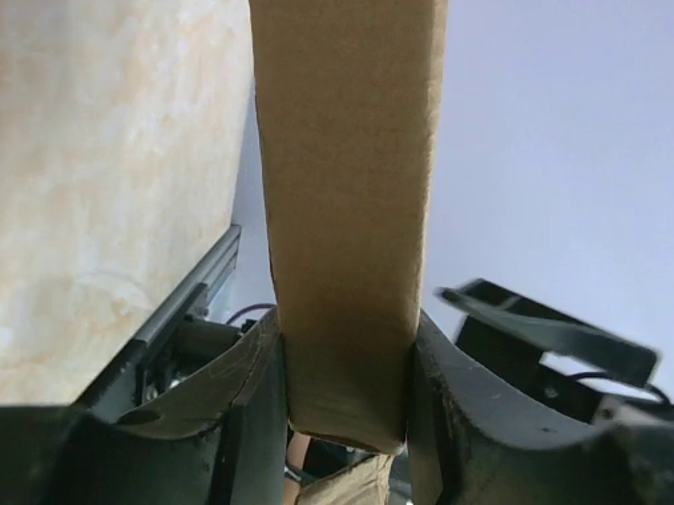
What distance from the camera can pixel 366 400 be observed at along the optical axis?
0.412 ft

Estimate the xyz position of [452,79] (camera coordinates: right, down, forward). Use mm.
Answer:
(165, -248, 737)

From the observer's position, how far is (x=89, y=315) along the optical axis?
0.34 metres

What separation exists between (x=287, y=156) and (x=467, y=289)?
8.65 inches

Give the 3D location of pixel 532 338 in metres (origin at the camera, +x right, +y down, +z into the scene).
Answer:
(0.097, 0.042, 0.255)

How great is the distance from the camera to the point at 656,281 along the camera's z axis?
803 millimetres

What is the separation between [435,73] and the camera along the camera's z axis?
8.5 cm

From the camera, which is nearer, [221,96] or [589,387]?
[589,387]

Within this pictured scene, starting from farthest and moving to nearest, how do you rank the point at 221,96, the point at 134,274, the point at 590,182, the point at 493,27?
the point at 590,182 → the point at 493,27 → the point at 221,96 → the point at 134,274

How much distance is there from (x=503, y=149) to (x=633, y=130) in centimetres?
18.6

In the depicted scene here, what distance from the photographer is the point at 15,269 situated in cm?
24.3

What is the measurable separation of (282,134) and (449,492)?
0.07m

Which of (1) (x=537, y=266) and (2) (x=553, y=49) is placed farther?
(1) (x=537, y=266)

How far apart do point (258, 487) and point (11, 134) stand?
7.89 inches

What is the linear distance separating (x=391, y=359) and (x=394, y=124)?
0.06 metres

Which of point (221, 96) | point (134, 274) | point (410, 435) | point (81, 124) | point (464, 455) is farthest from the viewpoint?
point (221, 96)

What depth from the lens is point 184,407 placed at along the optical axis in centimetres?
7.8

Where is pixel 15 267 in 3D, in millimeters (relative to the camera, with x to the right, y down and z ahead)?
(-151, 7, 243)

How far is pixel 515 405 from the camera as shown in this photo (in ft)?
0.26

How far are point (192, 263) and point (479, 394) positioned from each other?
537 millimetres

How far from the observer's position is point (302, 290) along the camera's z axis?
0.11m

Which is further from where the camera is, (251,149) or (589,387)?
(251,149)

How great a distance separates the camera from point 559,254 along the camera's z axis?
802 mm
